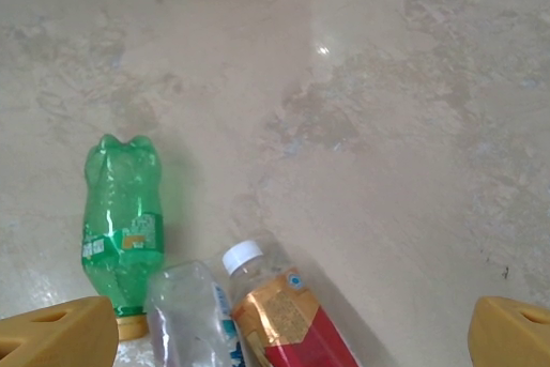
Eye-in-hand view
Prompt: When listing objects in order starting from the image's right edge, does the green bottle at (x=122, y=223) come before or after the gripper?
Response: After.

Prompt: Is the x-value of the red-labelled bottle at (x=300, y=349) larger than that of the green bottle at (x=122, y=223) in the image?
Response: Yes.

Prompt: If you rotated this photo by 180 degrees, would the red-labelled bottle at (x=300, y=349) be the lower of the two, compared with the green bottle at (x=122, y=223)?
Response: No.

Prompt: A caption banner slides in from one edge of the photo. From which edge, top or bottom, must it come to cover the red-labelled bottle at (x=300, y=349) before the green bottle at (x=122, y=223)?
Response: Bottom.

